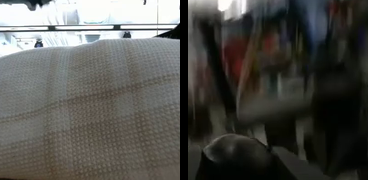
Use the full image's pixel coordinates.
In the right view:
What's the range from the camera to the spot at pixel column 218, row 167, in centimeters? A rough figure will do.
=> 9 cm or so.
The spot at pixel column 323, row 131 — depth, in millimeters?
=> The camera is 397 mm from the spot at pixel column 323, row 131.
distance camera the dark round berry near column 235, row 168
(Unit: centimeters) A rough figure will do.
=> Approximately 9 cm.
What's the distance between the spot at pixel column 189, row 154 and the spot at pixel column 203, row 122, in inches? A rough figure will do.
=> That's roughly 147 in.
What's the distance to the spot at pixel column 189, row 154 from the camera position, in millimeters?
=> About 92 mm from the camera.
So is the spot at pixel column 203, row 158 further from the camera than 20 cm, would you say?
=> no
